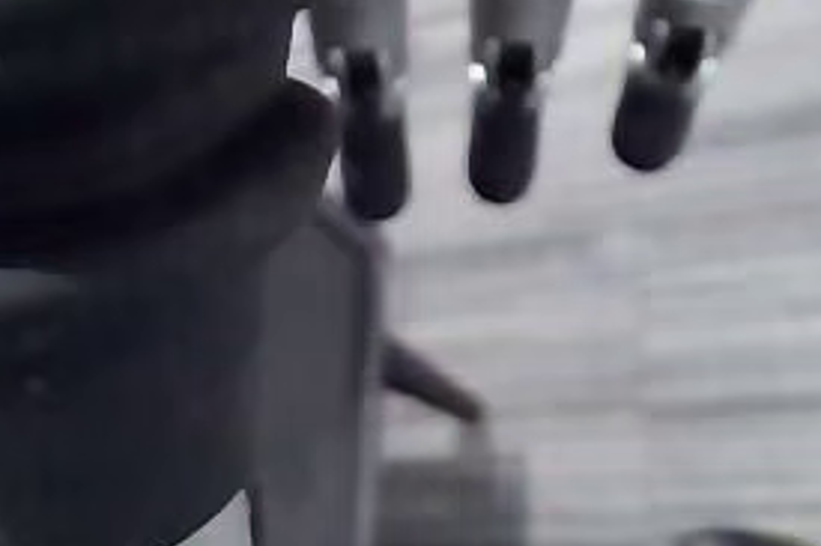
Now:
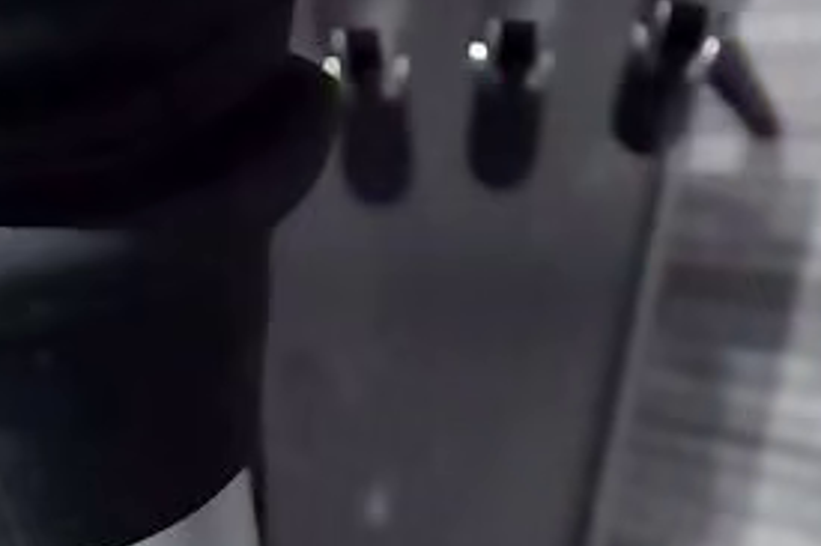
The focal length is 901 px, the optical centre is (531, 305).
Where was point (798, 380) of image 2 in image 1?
out of view
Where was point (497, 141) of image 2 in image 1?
moved
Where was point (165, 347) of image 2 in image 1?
on the gripper
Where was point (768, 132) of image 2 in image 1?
[472, 417]
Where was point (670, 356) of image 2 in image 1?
out of view
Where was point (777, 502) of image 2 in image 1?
out of view
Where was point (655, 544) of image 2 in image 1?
out of view
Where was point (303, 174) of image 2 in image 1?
on the gripper
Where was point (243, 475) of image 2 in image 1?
on the gripper
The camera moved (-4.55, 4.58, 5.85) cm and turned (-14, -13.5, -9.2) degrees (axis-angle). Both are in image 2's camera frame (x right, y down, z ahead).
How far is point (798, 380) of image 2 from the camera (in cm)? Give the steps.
Match in image 1: out of view, so can't triangulate
Depth by eye: about 63.1 cm
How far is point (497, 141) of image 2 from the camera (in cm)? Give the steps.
Match in image 1: it moved, so can't triangulate
Depth by eye: about 15.1 cm
